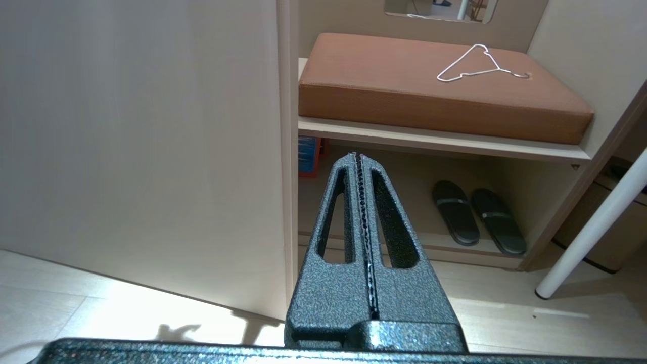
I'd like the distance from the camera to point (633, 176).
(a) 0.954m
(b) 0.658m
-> b
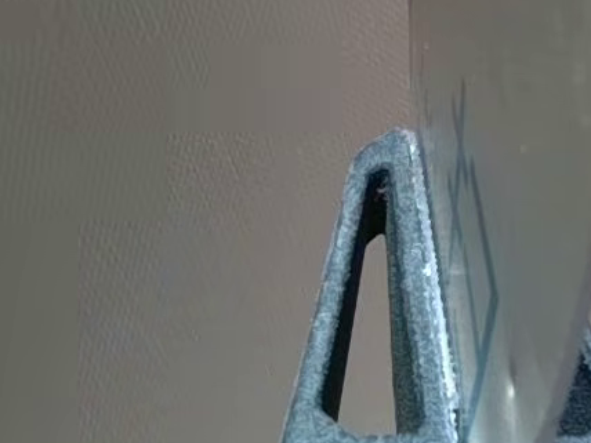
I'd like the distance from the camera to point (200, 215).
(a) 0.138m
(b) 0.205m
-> b
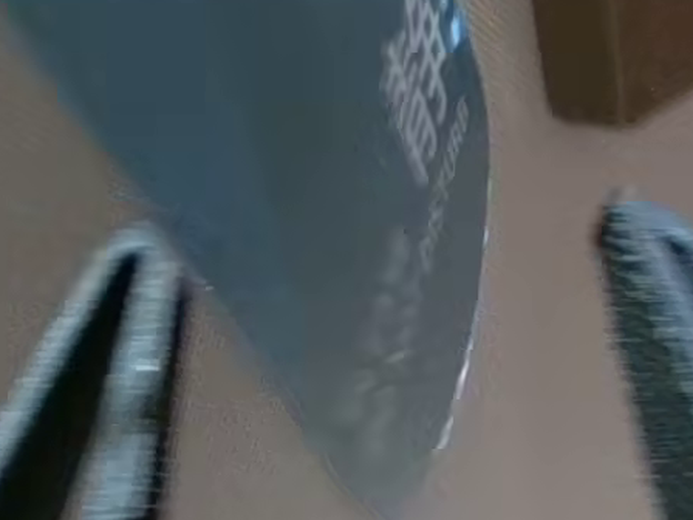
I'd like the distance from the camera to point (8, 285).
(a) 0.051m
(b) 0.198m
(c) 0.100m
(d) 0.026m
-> b
